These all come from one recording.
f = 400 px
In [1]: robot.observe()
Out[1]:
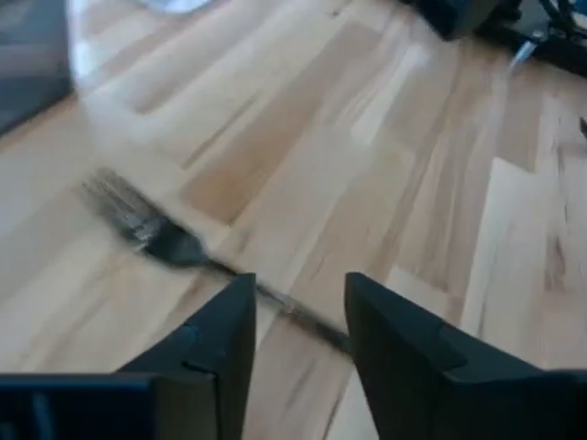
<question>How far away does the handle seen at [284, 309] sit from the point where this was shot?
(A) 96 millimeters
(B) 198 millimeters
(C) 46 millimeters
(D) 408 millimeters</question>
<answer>B</answer>
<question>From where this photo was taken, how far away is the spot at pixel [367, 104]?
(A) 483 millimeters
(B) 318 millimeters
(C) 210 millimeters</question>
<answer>B</answer>
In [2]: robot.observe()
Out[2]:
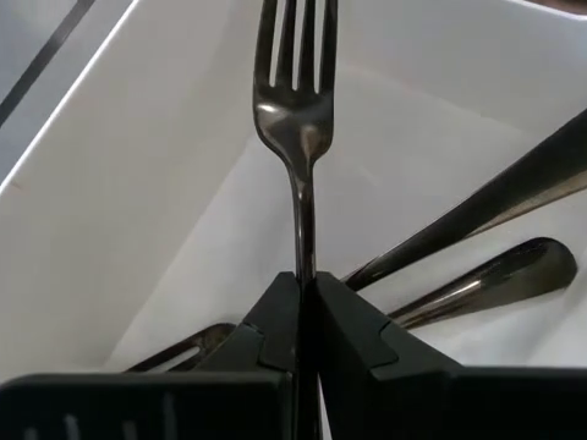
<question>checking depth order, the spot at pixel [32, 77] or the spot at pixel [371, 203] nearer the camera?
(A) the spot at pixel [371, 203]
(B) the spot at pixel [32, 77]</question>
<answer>A</answer>
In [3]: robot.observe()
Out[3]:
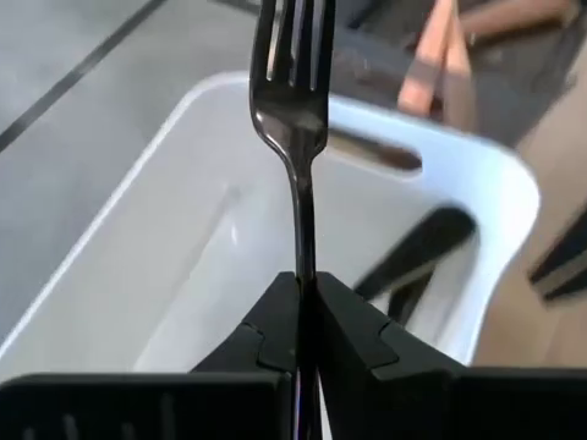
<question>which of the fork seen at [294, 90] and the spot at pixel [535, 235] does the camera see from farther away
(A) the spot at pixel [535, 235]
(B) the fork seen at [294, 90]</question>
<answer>A</answer>
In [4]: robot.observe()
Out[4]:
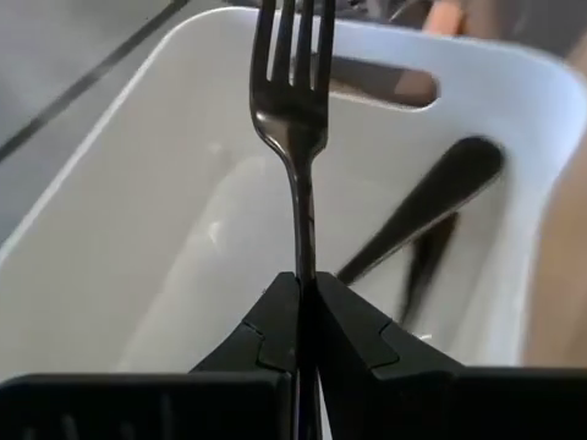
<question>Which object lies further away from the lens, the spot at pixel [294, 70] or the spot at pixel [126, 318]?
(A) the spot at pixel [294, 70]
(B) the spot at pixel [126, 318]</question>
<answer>B</answer>
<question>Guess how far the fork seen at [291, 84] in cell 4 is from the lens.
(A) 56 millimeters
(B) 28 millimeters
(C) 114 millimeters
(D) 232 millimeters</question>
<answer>C</answer>
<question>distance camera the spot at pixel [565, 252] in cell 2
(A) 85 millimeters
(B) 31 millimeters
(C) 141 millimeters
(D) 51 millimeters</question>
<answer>C</answer>
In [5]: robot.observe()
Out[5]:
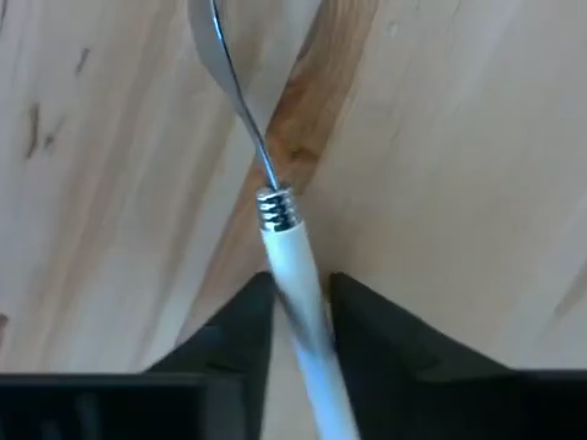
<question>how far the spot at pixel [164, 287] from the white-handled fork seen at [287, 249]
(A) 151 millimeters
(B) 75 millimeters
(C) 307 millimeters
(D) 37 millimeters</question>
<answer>D</answer>
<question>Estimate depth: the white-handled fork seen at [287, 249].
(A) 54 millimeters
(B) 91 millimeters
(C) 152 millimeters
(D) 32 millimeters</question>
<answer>B</answer>
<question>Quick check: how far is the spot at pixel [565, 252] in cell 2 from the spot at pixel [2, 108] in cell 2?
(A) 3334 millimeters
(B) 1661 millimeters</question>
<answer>B</answer>
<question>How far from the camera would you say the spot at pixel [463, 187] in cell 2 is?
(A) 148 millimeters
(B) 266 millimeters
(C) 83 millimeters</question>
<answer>A</answer>
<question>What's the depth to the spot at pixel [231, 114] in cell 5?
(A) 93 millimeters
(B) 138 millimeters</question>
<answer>A</answer>
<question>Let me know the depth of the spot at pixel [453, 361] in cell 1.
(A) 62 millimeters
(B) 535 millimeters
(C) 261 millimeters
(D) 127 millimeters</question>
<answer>A</answer>
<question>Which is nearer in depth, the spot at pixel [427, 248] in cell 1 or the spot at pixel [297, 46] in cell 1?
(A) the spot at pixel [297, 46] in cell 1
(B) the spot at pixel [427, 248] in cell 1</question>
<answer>B</answer>
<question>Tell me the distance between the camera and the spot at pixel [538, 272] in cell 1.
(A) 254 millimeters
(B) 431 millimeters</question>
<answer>A</answer>
